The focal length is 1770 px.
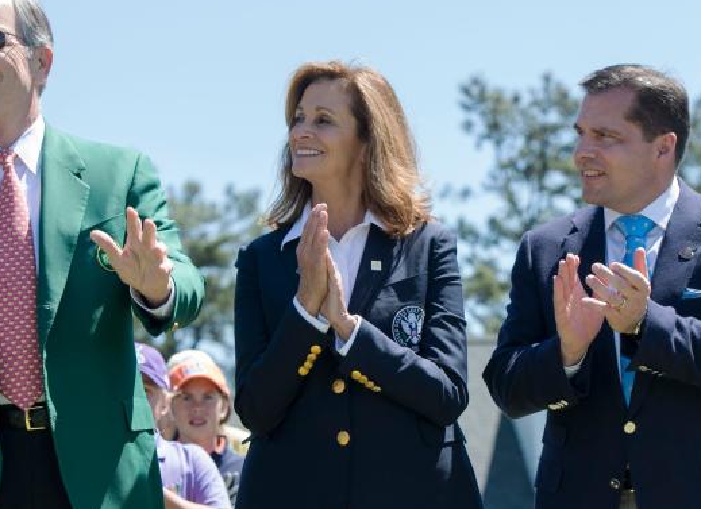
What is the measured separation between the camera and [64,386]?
459 centimetres

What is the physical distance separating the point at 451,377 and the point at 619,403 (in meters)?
0.54

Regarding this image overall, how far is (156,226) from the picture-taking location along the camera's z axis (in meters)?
4.69

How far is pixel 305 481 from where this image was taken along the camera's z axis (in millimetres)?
5019

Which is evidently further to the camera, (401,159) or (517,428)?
(517,428)

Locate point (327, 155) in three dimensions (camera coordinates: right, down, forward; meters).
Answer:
(-0.07, -0.30, 5.34)

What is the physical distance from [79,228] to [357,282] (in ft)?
2.97

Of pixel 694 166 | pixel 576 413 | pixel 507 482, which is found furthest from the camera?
pixel 694 166

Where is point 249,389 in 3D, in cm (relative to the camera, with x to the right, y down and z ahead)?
(-29, 39, 509)

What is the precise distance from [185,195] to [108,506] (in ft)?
152

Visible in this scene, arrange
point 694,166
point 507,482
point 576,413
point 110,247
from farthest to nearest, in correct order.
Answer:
point 694,166
point 507,482
point 576,413
point 110,247

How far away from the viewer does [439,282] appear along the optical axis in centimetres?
530

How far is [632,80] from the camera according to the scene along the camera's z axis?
5.51 m

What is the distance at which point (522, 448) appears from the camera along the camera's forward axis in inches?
1070

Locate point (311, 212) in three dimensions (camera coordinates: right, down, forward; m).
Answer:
(-0.11, -0.12, 4.98)

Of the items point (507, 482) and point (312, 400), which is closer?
point (312, 400)

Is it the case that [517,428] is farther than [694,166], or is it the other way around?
[694,166]

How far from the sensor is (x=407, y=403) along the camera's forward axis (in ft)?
16.4

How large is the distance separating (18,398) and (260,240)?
43.2 inches

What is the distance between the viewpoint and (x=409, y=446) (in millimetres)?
5043

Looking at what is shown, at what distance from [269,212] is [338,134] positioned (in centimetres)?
36

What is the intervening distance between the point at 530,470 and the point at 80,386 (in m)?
22.4

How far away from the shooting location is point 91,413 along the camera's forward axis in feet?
15.1
